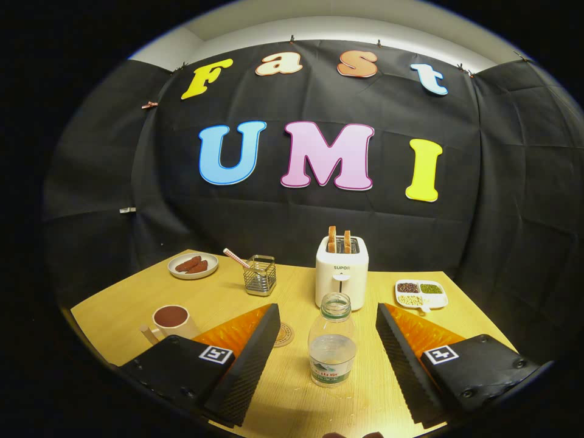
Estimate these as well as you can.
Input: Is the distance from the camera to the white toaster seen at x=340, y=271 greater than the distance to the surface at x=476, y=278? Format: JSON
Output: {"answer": false}
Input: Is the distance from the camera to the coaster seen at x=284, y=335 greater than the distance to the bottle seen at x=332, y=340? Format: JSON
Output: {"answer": true}
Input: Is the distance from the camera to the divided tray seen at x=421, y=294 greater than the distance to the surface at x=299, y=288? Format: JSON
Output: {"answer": false}
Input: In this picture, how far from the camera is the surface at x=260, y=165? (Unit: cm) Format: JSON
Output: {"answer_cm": 77.1}
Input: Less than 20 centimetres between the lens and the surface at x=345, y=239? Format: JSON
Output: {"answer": false}
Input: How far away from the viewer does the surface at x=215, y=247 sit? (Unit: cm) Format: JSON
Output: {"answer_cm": 91.7}
